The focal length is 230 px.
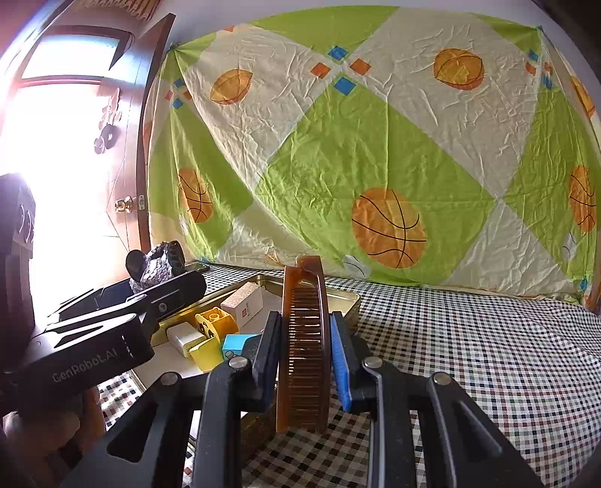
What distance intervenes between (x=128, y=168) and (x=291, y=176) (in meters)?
0.69

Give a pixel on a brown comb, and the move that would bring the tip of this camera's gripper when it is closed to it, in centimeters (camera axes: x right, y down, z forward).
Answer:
[306, 338], offset (0.1, 0.3, -1.9)

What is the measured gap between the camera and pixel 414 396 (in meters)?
0.06

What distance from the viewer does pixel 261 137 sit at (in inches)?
18.79

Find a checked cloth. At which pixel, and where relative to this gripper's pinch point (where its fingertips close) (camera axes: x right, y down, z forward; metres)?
[470, 357], offset (0.223, 0.096, 0.100)

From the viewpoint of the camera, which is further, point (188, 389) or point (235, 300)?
point (235, 300)

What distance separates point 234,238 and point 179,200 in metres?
0.23

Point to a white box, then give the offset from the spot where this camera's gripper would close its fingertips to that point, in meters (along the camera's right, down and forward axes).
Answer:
[243,302], offset (-0.087, 0.028, 0.195)

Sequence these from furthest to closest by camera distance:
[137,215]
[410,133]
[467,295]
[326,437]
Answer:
[137,215] → [467,295] → [410,133] → [326,437]

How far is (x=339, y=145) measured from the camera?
0.42 metres

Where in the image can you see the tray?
(349,298)

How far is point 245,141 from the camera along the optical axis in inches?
19.41

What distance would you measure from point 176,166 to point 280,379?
697 mm

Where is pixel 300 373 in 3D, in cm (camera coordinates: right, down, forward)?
(-0.1, 5.4, 10.0)

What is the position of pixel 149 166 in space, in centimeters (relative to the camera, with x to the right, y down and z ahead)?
(-51.5, -30.9, 60.1)

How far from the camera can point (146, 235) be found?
2.303 feet

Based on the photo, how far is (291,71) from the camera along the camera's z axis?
41.0 centimetres

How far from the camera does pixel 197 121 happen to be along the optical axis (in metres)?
0.54

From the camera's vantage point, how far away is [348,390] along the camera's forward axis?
0.07 meters

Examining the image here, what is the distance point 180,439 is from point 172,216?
2.486ft

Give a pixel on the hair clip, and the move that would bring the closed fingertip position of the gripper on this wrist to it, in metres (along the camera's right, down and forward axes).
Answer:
(159, 265), offset (-0.100, -0.032, 0.008)

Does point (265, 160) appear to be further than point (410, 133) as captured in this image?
Yes
